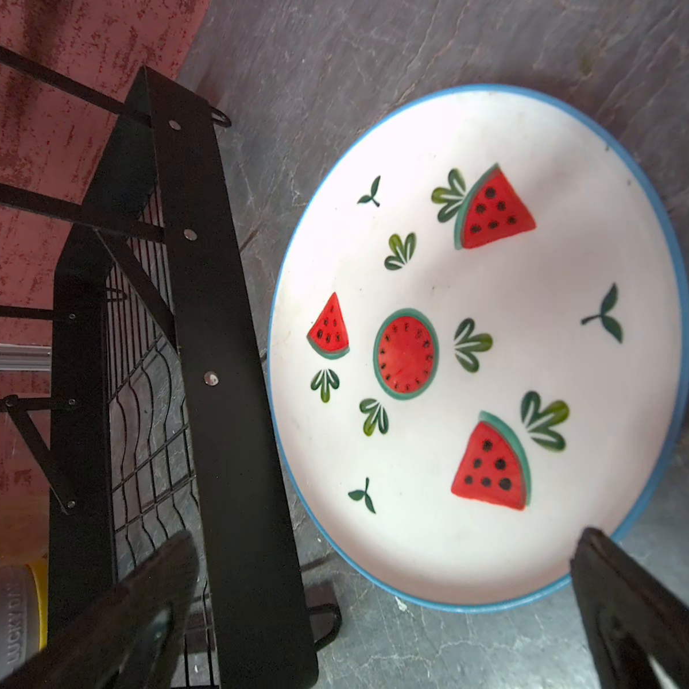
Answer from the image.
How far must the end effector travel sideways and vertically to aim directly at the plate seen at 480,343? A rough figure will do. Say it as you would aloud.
Two inches right, zero inches up
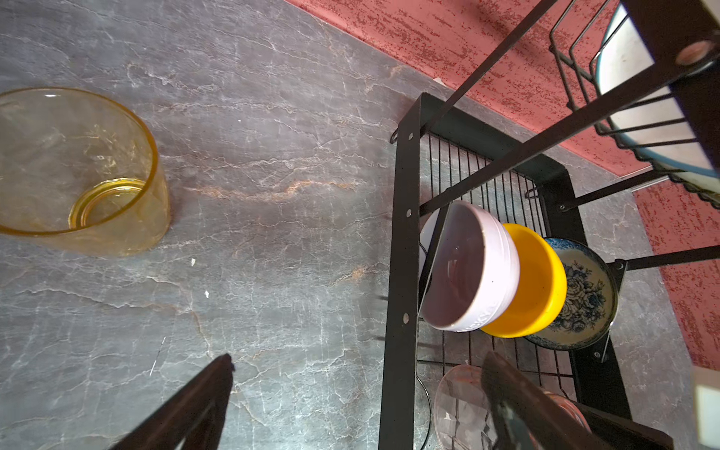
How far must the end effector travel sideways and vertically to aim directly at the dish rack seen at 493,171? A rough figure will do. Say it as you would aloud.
Four inches right, two inches up
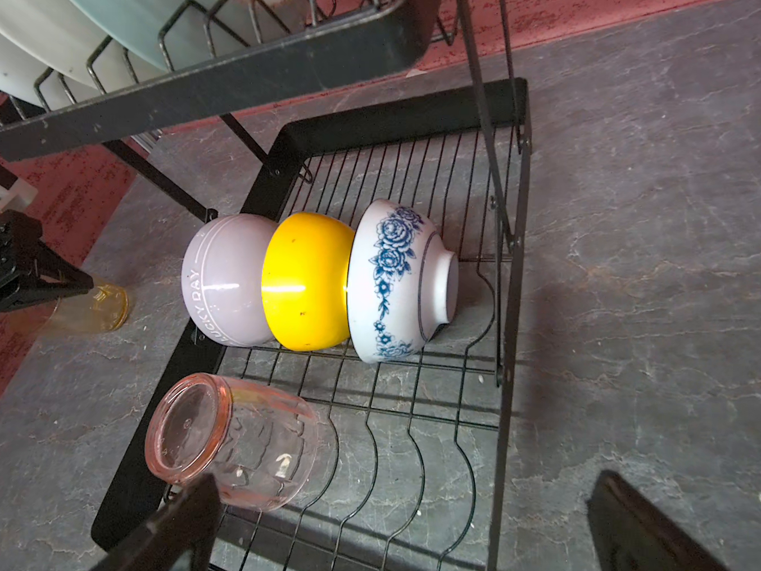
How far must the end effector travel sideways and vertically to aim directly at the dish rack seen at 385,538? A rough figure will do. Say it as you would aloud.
Zero inches left, seven inches down
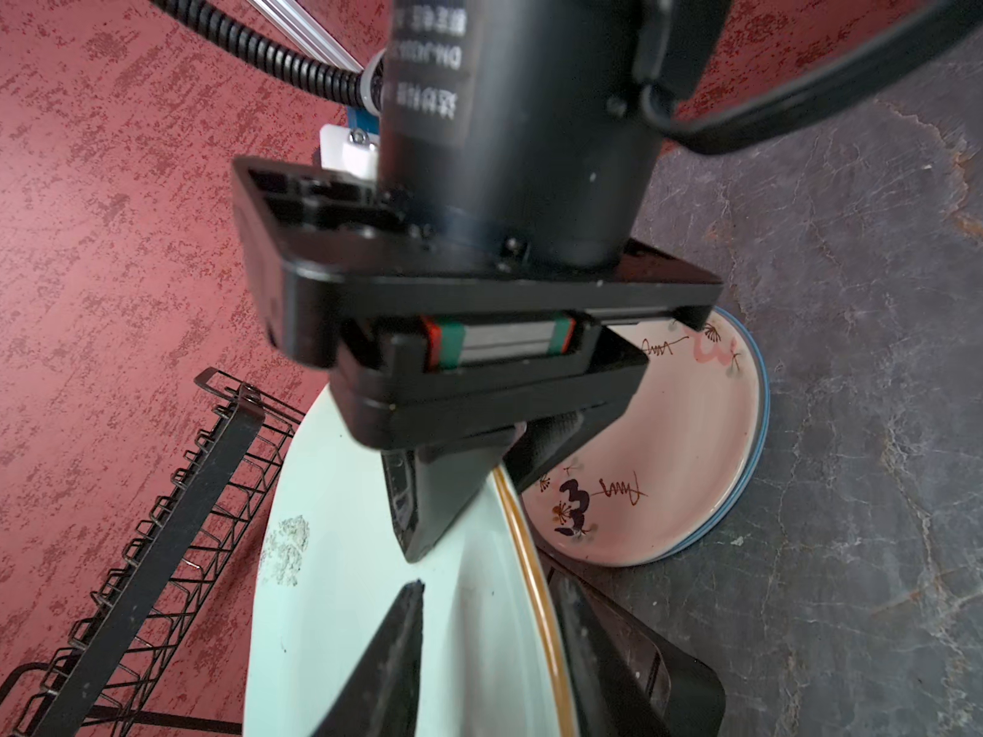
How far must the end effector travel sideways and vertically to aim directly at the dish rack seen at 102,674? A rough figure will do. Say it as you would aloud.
Eight inches left, six inches down
